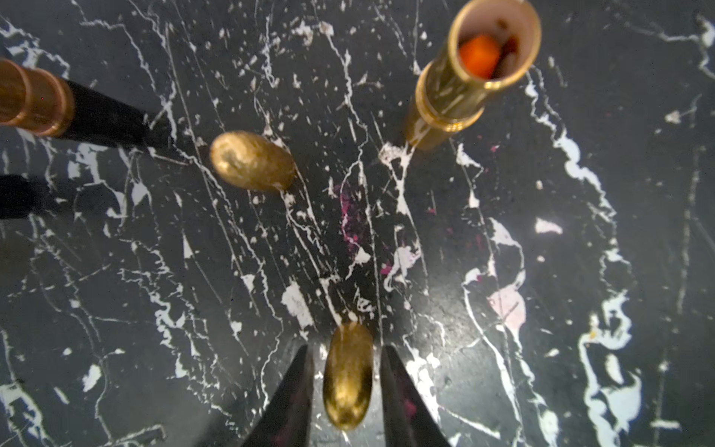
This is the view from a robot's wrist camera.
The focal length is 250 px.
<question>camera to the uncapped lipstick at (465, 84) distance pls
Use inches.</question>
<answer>About 2.1 inches</answer>
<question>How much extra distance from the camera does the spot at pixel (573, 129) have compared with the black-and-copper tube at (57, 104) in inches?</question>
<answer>About 0.9 inches</answer>
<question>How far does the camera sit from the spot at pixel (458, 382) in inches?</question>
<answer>About 4.5 inches</answer>
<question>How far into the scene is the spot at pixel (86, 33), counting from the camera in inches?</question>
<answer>About 4.2 inches</answer>
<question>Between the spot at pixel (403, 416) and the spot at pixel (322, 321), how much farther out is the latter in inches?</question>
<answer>About 1.9 inches</answer>
